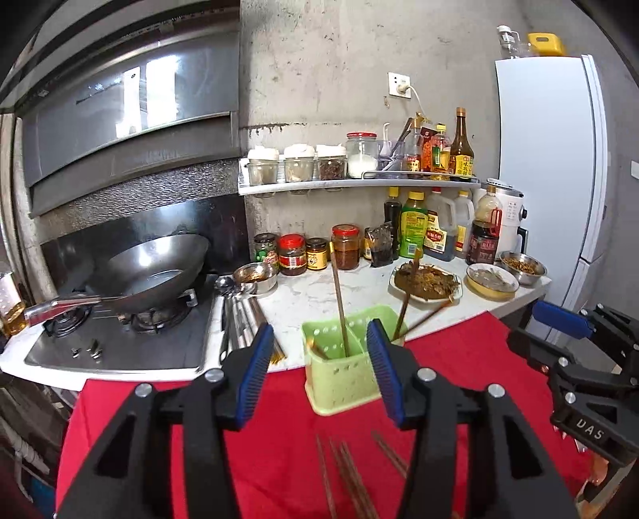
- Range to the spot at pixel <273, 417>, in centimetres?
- Estimated at 33.1 cm.
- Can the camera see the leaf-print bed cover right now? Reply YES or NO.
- NO.
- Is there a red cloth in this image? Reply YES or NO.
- YES.
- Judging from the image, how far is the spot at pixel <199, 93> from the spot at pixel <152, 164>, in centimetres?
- roughly 23.9 cm
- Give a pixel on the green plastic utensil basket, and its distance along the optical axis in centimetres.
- <343, 369>, 29.5 cm
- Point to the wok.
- <153, 275>
